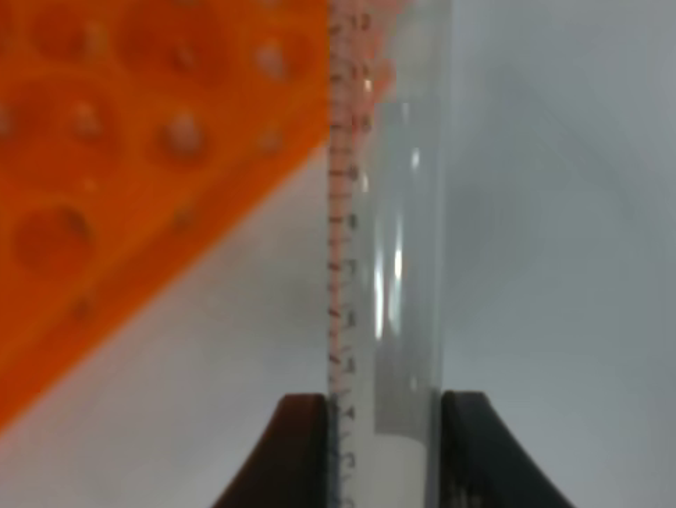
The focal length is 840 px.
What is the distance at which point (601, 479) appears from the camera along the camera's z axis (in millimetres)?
251

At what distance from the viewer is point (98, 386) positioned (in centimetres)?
22.7

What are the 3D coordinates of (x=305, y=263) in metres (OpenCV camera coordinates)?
(-0.010, 0.003, 0.252)

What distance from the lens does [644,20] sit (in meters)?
0.313

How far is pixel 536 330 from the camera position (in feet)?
0.859

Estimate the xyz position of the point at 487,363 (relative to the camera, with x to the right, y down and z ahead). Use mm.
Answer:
(45, 33, 254)

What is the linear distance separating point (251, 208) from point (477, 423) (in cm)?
16.1

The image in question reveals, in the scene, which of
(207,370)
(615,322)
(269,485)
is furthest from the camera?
(615,322)

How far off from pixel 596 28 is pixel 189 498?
214 millimetres

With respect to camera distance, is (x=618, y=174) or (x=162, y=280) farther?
(x=618, y=174)

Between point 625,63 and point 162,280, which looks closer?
point 162,280

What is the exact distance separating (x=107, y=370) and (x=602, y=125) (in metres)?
0.183

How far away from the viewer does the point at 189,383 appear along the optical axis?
0.764ft

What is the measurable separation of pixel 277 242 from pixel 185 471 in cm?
6.9

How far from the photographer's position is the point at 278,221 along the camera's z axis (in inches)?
10.01

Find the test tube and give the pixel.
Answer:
(387, 221)

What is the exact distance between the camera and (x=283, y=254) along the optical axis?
0.251 meters

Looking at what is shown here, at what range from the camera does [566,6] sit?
1.008 feet
